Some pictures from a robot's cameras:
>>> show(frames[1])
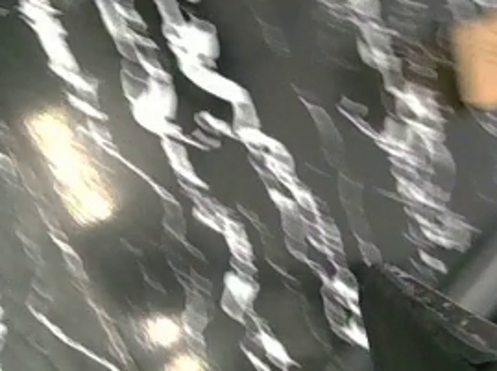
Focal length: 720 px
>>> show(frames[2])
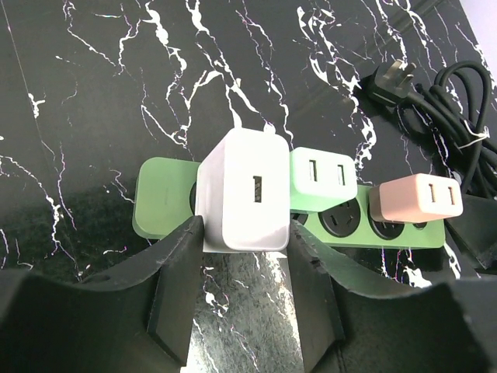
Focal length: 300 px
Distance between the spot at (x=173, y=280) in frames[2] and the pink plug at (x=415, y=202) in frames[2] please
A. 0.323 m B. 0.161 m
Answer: B
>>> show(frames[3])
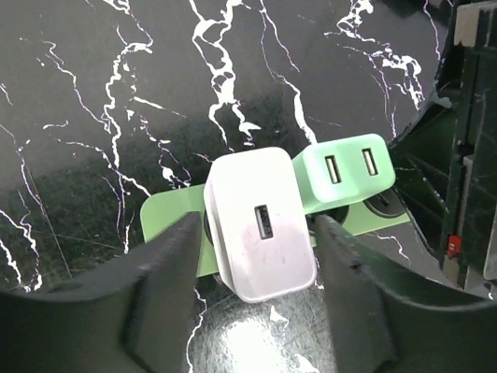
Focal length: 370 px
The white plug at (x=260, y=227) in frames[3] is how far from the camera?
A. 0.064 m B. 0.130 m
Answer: B
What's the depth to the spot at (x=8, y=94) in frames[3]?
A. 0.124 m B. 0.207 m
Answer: B
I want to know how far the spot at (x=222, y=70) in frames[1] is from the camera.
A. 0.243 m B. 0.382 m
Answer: B
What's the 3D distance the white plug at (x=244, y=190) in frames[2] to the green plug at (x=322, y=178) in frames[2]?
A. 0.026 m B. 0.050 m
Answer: B
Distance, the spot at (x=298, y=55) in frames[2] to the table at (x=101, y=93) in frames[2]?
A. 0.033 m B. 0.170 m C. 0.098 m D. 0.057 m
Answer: B
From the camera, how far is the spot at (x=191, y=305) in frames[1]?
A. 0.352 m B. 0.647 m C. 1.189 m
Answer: A
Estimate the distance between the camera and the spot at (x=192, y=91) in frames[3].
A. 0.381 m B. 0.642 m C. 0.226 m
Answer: C
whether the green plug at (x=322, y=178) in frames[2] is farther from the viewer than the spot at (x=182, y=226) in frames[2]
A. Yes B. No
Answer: A
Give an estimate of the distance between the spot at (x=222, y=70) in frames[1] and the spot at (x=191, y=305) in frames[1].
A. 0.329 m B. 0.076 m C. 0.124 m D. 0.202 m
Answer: C
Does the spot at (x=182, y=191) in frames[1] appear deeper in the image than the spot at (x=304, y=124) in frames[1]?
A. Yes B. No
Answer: B
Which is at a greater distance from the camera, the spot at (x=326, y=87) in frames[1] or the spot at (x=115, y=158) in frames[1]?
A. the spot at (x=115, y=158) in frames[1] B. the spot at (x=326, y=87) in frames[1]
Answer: B
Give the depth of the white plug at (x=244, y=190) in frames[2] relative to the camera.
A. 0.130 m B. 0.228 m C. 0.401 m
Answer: A
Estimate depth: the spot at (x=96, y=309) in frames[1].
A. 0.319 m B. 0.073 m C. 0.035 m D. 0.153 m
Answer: A
